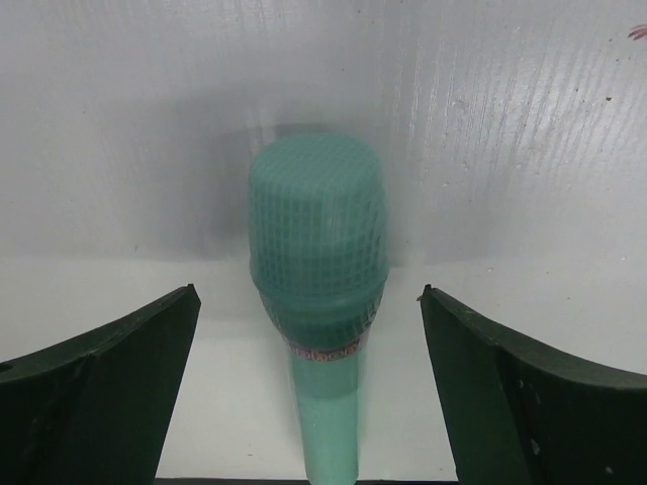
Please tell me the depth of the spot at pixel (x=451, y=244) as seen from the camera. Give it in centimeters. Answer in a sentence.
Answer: The camera is separated from the spot at pixel (x=451, y=244) by 15.7cm.
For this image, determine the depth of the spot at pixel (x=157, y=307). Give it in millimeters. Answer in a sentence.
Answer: The z-distance from the camera to the spot at pixel (x=157, y=307) is 118mm.
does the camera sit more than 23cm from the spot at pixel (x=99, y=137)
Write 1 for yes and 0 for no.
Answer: 0
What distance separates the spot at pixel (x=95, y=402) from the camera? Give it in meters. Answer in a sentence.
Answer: In camera coordinates, the spot at pixel (x=95, y=402) has a depth of 0.083m.
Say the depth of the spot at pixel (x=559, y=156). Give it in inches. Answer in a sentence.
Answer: From the lens, the spot at pixel (x=559, y=156) is about 5.3in away.
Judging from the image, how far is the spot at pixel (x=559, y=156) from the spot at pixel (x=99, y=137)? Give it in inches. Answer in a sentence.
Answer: The spot at pixel (x=99, y=137) lies at a distance from the spot at pixel (x=559, y=156) of about 6.3in.
